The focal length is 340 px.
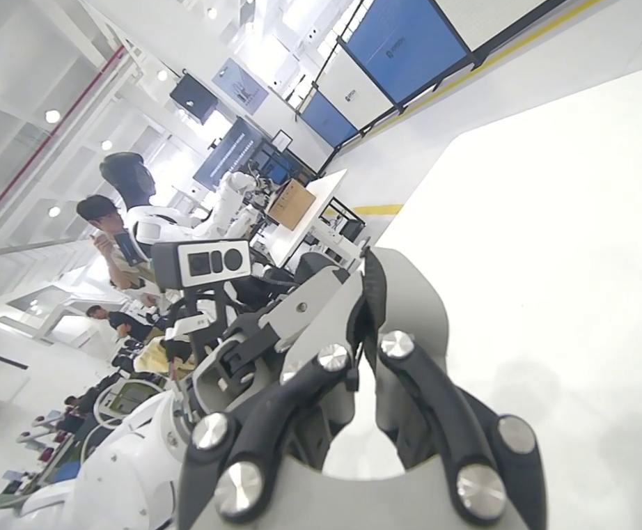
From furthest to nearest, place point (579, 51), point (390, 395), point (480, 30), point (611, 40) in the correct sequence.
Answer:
point (480, 30)
point (579, 51)
point (611, 40)
point (390, 395)

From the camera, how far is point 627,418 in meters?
0.162

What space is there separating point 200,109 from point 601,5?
3.914 meters

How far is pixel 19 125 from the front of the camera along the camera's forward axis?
3.973 metres

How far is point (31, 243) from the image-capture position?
4.890 metres

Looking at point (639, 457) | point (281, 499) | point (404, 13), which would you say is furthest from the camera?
point (404, 13)

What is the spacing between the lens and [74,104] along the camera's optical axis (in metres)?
4.319

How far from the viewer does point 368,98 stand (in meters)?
3.717

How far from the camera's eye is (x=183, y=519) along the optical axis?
0.216 feet

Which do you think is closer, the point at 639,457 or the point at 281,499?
the point at 281,499

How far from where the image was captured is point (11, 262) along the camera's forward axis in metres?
4.657

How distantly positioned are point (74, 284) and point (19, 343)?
922 millimetres

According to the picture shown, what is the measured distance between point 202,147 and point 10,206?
88.94 inches

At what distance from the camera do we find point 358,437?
34.5cm

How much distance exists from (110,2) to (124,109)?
1.902 m

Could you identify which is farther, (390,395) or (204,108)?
(204,108)

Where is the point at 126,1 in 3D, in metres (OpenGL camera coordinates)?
(-1.632, 2.270, -3.061)

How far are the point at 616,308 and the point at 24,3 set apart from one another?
4.697 metres

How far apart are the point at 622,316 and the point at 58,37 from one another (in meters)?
5.075

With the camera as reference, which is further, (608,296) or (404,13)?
(404,13)

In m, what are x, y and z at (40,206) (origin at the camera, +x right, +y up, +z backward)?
(-3.559, 0.743, -4.685)

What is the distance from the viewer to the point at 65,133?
13.903 ft

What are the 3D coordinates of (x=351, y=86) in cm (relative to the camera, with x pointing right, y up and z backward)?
(41.8, 209.5, -374.9)
